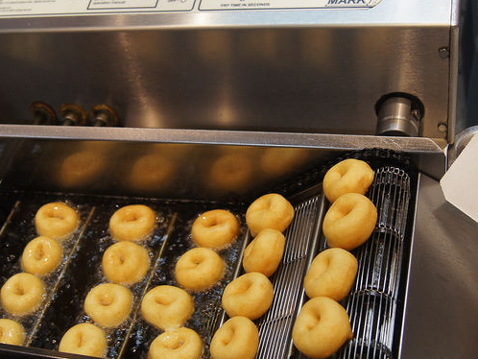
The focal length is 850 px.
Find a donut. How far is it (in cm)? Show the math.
Location: (322, 327)
Edges: (306, 355), (335, 301)
Size in the image = √((335 − 306)² + (355 − 301)²) = 61 px
Physical size ≈ 5.5 cm
Depth = focal length × physical size / size in the image = 850 × 5.5 / 61 = 76.6 cm
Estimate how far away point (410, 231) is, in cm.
84.8
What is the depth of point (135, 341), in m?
0.918
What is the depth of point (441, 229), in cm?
82.5
